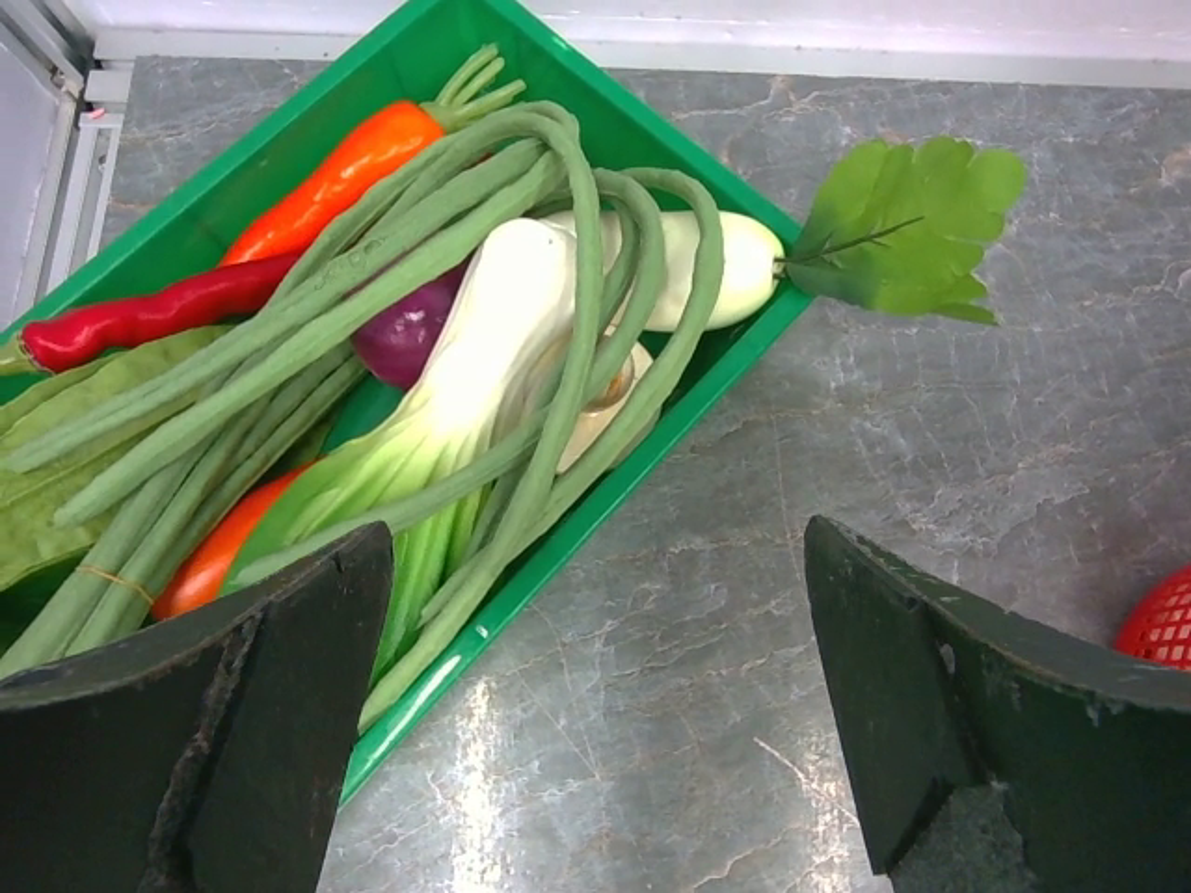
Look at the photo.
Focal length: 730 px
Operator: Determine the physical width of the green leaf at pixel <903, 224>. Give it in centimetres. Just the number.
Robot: 7.2
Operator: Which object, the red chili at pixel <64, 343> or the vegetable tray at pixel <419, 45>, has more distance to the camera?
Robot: vegetable tray
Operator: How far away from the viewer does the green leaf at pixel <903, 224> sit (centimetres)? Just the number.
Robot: 28.2
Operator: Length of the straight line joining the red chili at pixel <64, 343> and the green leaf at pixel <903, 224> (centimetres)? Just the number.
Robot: 34.2
